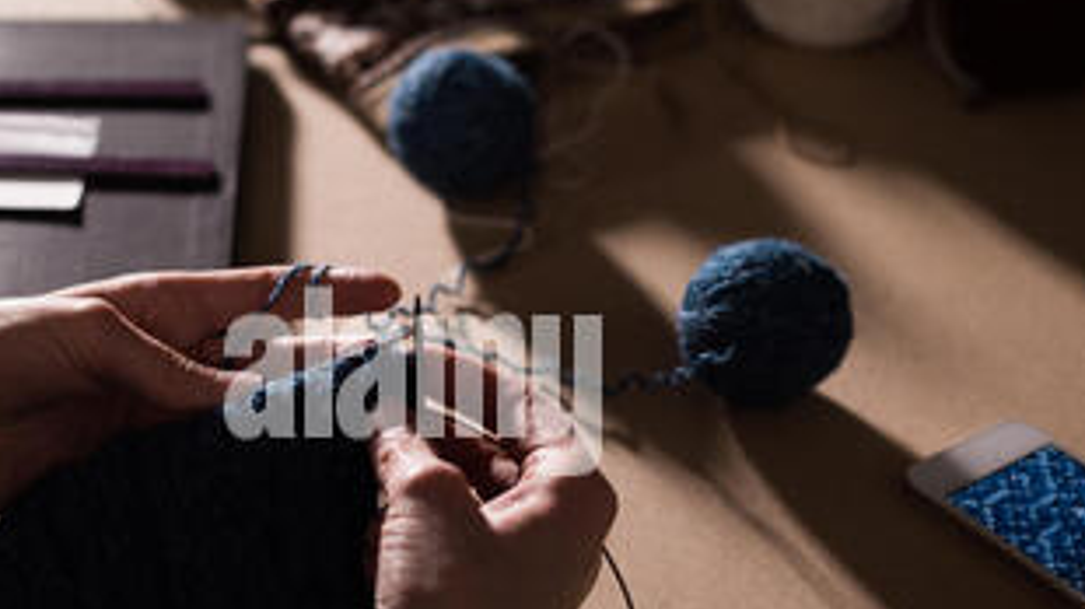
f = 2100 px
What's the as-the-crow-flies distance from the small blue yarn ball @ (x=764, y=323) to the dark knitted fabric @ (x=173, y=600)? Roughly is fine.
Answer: 24 centimetres.
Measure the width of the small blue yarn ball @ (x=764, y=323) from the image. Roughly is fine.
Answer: 7 centimetres.
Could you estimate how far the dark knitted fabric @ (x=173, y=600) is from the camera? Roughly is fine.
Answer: 74 centimetres.
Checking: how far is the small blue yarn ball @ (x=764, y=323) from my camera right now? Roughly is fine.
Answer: 77 centimetres.
